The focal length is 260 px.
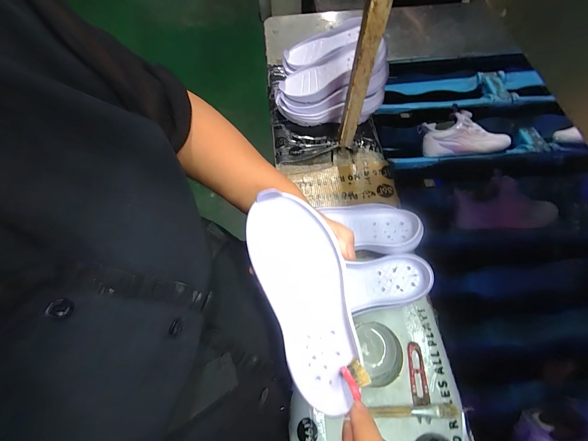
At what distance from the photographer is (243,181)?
330mm

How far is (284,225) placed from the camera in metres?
0.27

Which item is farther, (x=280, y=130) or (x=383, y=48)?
(x=280, y=130)

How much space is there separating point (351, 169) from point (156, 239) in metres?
0.45

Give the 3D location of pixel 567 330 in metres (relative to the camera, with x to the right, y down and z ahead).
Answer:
(0.503, 0.202, 0.485)

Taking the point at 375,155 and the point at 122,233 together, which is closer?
the point at 122,233

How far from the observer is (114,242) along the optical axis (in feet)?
0.58

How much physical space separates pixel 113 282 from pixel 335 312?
0.20 meters

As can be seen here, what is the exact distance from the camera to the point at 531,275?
51.7cm

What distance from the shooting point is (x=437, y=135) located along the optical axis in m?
0.62

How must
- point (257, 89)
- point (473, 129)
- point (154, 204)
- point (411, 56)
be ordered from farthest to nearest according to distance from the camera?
1. point (257, 89)
2. point (411, 56)
3. point (473, 129)
4. point (154, 204)

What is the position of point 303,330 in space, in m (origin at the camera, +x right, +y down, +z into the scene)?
(0.010, 0.113, 0.272)

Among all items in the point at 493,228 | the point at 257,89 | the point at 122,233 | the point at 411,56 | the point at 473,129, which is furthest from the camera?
the point at 257,89

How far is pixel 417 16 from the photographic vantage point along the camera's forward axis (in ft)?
2.66

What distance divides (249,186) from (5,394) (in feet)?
0.83

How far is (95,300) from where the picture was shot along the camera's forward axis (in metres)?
0.17

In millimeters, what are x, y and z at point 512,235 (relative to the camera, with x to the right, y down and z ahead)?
(442, 31, 534)

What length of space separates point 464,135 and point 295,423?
0.67 meters

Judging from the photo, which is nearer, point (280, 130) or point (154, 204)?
point (154, 204)

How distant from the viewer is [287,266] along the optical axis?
10.77 inches

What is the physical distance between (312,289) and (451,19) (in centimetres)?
96.3

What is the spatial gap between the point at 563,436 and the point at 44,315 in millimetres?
630

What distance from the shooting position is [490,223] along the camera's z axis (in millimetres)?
543
